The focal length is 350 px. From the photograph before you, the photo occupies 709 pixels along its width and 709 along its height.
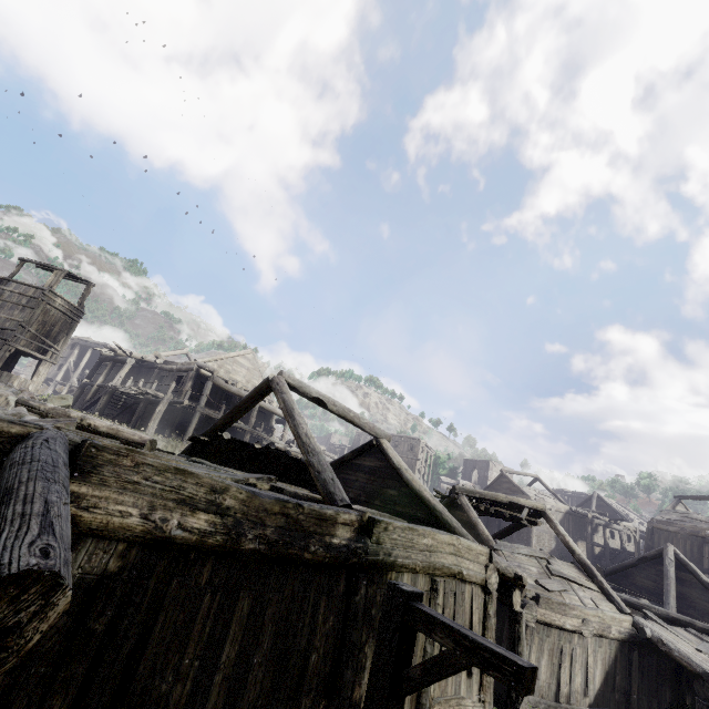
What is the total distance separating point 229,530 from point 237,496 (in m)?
0.40

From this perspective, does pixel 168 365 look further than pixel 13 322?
Yes

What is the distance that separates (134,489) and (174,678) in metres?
2.16

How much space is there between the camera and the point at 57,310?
78.2 feet

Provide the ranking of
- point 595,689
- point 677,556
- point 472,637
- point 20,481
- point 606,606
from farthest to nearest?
point 677,556 > point 606,606 > point 595,689 > point 472,637 > point 20,481

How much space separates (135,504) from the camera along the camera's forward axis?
3826mm

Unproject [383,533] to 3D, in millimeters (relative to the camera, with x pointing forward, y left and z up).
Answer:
(6496, -538, -3278)

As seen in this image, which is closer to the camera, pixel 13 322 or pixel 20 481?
pixel 20 481

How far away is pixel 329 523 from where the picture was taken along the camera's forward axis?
5684 millimetres

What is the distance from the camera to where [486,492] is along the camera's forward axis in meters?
17.5

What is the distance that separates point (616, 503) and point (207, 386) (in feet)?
232

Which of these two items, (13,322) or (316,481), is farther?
(13,322)

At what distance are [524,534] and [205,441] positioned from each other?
37.8 metres

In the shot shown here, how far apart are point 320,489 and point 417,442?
45.0 metres

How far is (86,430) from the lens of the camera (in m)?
9.63

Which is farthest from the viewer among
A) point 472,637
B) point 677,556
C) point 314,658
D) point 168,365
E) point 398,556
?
point 168,365

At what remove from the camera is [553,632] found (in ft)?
40.0

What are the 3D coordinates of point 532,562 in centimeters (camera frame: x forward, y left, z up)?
(1420, -712, -832)

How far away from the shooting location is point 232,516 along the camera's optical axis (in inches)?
182

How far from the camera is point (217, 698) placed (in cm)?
419

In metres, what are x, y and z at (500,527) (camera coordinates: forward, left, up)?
(40.78, -16.76, -19.94)

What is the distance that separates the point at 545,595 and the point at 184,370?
956 inches

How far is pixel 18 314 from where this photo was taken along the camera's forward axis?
71.9 ft
